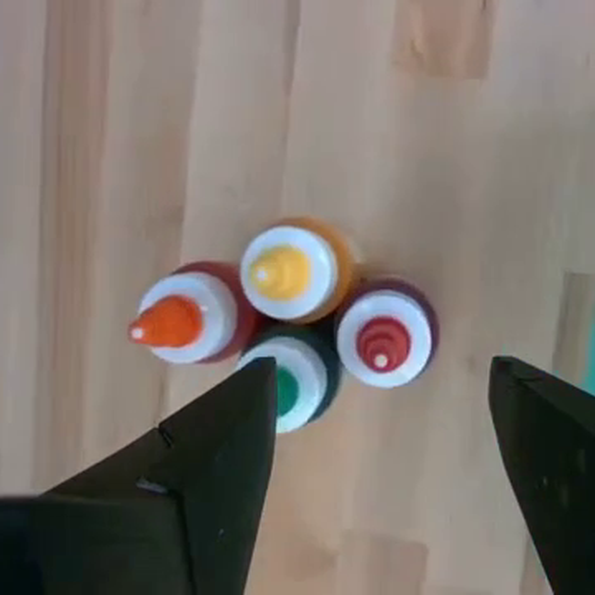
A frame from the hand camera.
What is the lateral distance, with direction, from the gripper tips to the orange-tipped bottle at x=185, y=318, in centimetres? Round it.
=> left 6 centimetres
In a straight line, how far is the red-tipped bottle at x=385, y=334 from the fingertips, in centimetres? Round it.
=> 4 centimetres
Which way to the yellow-tipped bottle at x=295, y=270 from the tool tip, left or right?
=> left
Would the hand remain short of the green-tipped bottle at x=293, y=380 following a 9.9 centimetres forward move along its axis? (yes/no)
=> no
How far should the end effector advance along its axis to be level with the yellow-tipped bottle at x=295, y=270, in centimetres? Round it.
=> 5 centimetres
For alignment with the green-tipped bottle at x=293, y=380, would you move the gripper left or right?
=> left
Vertically, in the tool's frame, how far is it from the tool tip's line to the yellow-tipped bottle at x=295, y=270, in centimetres? Round it.
=> up 1 centimetre
